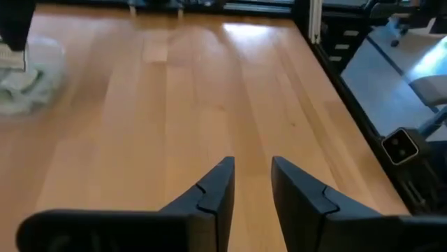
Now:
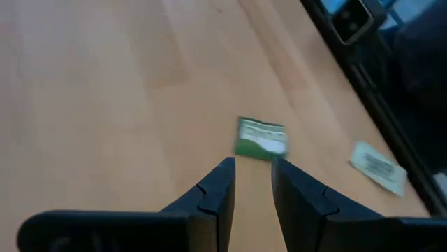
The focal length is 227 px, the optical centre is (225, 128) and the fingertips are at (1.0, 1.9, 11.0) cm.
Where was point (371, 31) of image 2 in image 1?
[418, 160]
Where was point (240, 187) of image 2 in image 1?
out of view
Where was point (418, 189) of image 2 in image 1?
out of view
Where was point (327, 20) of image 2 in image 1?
[379, 141]
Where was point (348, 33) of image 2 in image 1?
[398, 157]
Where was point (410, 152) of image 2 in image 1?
out of view
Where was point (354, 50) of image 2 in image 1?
[403, 171]
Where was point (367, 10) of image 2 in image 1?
[414, 143]
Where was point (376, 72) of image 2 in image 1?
[426, 192]
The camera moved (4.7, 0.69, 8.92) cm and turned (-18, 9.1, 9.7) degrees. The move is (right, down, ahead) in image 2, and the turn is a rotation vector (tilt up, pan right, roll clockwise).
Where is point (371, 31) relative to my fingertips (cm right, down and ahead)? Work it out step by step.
In image 1: (418, 160)
Lens distortion: small
Corrected for the turn = (418, 160) rotated by (18, -9.1, -9.7) degrees = (363, 61)
Shift in y = 61 - 31 = 30 px
Pixels from centre = 61 - 128 = -67 px
Depth = (focal length * move down - pixels from centre * move ahead) / shift = (227 * 0.69 - (-67) * 8.92) / 30 = (156.63 - (-597.64)) / 30 = 754.27 / 30 = 25.1 cm
Right of the camera ≈ 16.4 cm
Down from the camera ≈ -10.9 cm
Offset = (right, down, depth) - fingertips = (16.4, -10.9, 25.1) - (1.0, 1.9, 11.0) = (15.4, -12.8, 14.1) cm
Is that point where the fingertips would close? no
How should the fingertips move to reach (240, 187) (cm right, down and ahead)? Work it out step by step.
In image 1: out of view, so can't triangulate
Depth by eye ≈ 20.4 cm
Right of the camera = (x - centre x) * depth / focal length = (240 - 225) * 20.4 / 227 = 1.3 cm
Down from the camera = (y - centre y) * depth / focal length = (187 - 128) * 20.4 / 227 = 5.3 cm
Offset = (right, down, depth) - fingertips = (1.3, 5.3, 20.4) - (1.0, 1.9, 11.0) = (0.3, 3.4, 9.4) cm
Is that point where the fingertips would close? no
